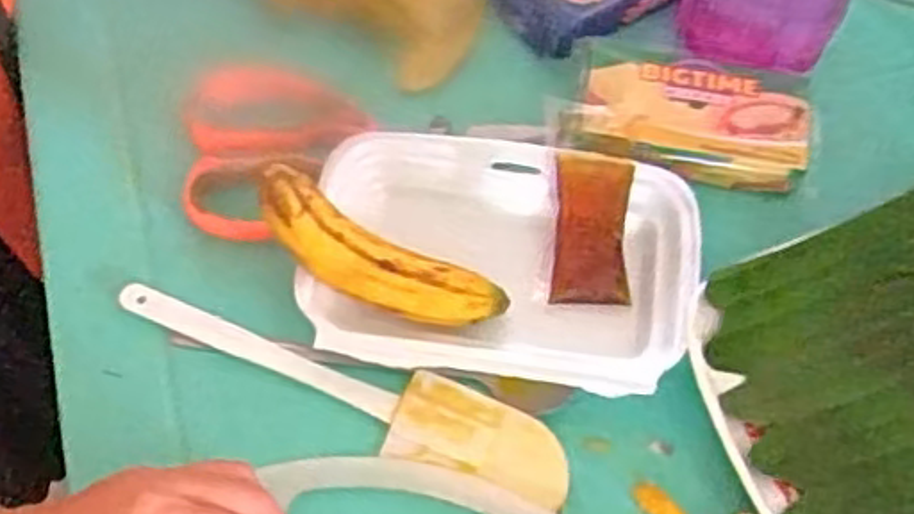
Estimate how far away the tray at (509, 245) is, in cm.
47.8
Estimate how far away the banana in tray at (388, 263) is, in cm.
45.9
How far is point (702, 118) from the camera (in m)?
0.496
